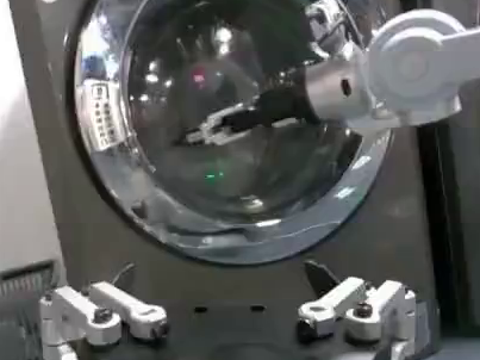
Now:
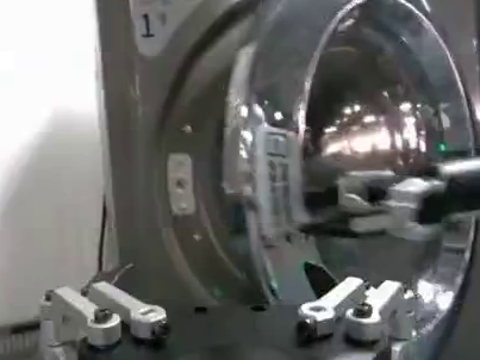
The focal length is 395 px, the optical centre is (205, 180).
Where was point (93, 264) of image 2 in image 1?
hidden
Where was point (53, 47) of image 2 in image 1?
hidden
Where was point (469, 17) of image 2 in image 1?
out of view
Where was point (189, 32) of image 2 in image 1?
out of view
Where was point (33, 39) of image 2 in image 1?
out of view
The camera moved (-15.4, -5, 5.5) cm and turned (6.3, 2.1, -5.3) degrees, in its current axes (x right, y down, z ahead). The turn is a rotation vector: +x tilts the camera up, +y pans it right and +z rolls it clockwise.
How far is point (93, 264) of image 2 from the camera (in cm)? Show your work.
Same point in image 1: hidden, so can't triangulate
Depth by eye ≈ 146.0 cm
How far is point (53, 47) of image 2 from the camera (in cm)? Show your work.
Same point in image 1: hidden, so can't triangulate
Depth by eye ≈ 145.3 cm
